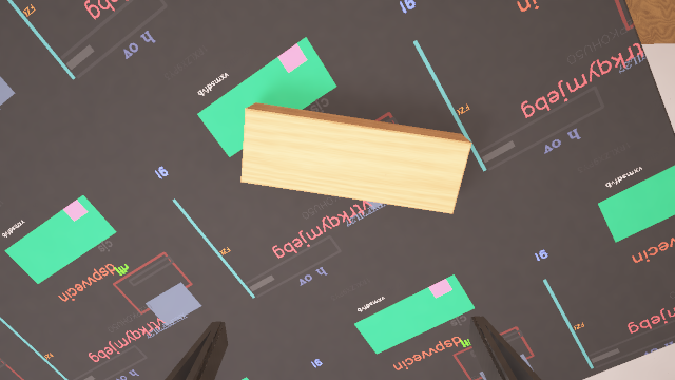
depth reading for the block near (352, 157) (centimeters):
21
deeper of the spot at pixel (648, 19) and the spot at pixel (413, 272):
spot at pixel (648, 19)
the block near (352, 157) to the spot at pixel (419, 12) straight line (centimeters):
9
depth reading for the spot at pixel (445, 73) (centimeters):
22
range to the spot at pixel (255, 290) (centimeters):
27
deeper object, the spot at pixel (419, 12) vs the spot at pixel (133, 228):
spot at pixel (133, 228)
